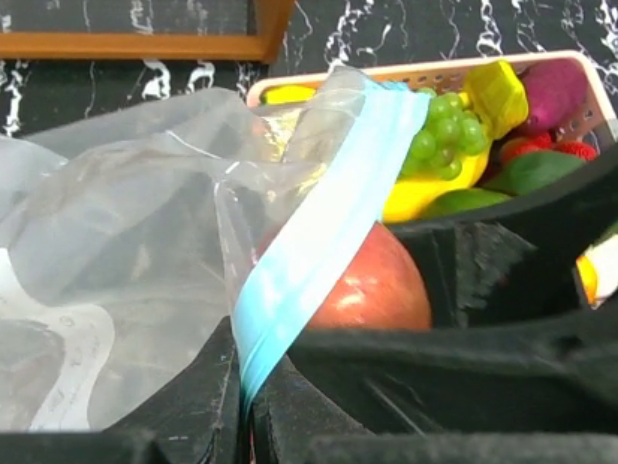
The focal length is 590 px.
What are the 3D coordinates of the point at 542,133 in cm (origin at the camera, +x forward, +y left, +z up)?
(48.9, -18.5, 7.8)

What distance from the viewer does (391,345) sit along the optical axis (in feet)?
0.453

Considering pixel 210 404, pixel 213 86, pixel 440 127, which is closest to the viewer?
pixel 210 404

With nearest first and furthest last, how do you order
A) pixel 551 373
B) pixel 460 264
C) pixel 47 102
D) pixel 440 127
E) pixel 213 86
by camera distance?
pixel 551 373 → pixel 460 264 → pixel 440 127 → pixel 47 102 → pixel 213 86

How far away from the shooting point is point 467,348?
0.432ft

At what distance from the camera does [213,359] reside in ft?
0.362

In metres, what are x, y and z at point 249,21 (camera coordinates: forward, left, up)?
(0.547, 0.056, 0.193)

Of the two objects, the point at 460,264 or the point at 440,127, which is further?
the point at 440,127

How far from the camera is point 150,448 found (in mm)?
36

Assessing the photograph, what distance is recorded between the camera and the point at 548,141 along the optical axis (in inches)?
19.47

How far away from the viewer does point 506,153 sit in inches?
18.68

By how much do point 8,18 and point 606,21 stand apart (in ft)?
1.942

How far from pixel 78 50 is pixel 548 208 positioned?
40.9 centimetres

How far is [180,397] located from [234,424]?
0.013 m

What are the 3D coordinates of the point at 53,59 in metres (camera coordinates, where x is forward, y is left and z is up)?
(0.488, 0.219, 0.148)

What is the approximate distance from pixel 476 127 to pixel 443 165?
3.2cm

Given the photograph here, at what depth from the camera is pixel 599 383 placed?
0.391ft

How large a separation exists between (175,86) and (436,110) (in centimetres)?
22.8

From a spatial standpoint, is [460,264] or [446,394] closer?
[446,394]

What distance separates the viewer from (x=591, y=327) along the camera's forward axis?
12.6 centimetres

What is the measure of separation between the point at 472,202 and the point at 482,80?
0.325ft

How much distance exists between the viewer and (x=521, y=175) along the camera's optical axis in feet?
1.500

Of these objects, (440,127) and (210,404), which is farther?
(440,127)
